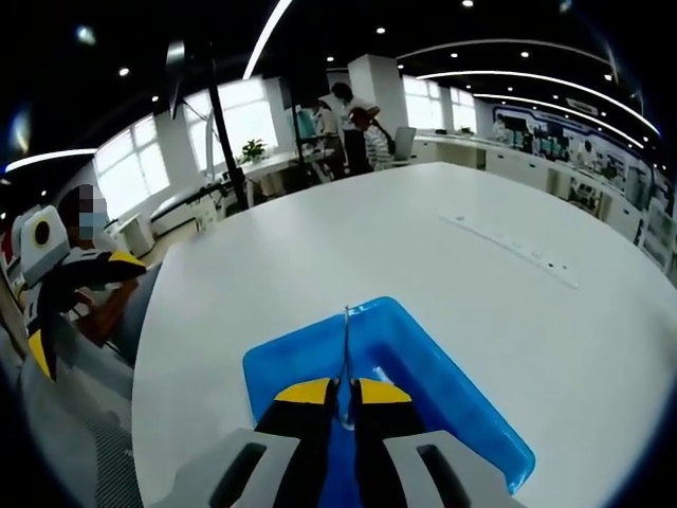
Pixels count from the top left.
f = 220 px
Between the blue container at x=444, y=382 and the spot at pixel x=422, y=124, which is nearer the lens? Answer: The blue container at x=444, y=382 is closer.
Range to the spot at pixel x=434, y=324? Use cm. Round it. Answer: 21 cm, roughly.
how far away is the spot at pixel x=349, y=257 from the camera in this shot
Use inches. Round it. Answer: About 13 in from the camera.
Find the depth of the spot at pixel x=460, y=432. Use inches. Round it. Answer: About 4 in.
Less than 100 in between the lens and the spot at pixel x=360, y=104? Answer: Yes
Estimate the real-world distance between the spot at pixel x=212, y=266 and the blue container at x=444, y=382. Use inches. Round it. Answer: 16 in
